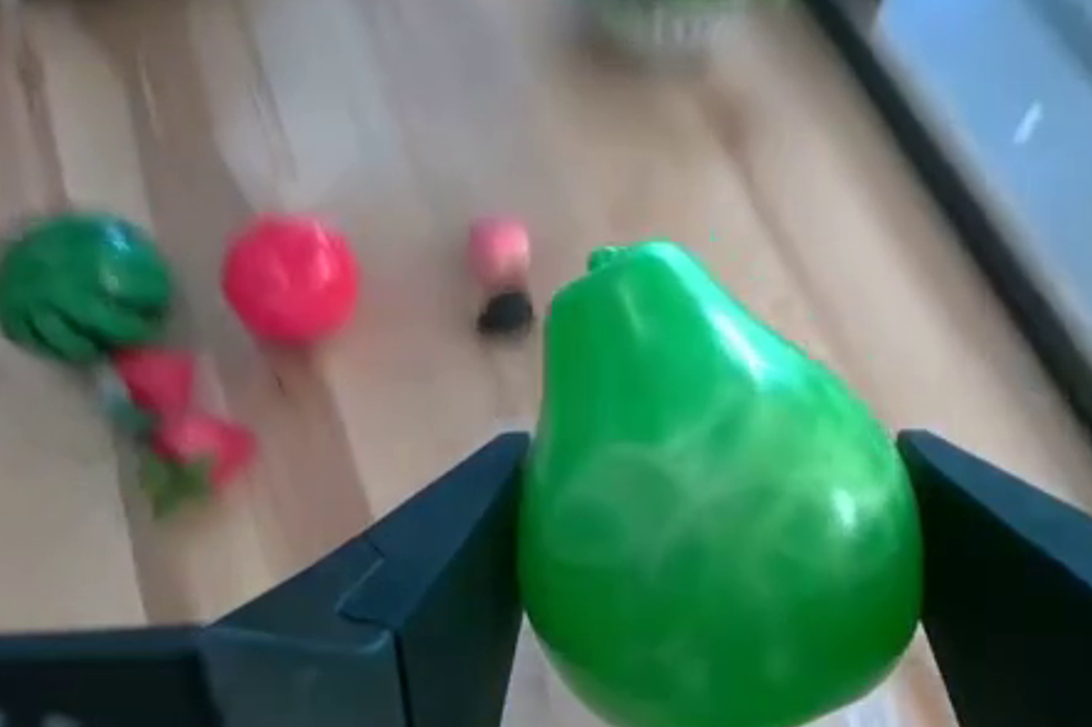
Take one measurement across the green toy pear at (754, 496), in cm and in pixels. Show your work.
Physical span ≈ 4.2 cm
Opposite edges: (523, 496), (913, 496)
Span in the image = 913 − 523 = 390 px
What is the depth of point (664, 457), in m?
0.080
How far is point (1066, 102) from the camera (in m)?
1.834
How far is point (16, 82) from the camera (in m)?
0.398
